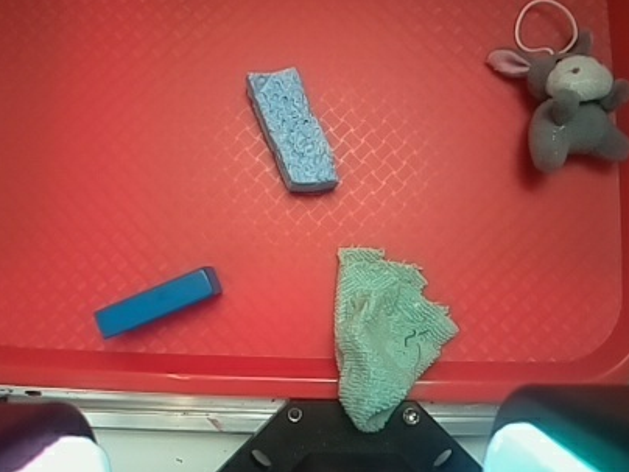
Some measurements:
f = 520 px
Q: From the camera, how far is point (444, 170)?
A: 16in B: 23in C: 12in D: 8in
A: C: 12in
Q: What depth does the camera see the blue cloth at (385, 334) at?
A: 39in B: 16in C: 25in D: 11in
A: D: 11in
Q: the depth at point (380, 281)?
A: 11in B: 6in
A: A: 11in
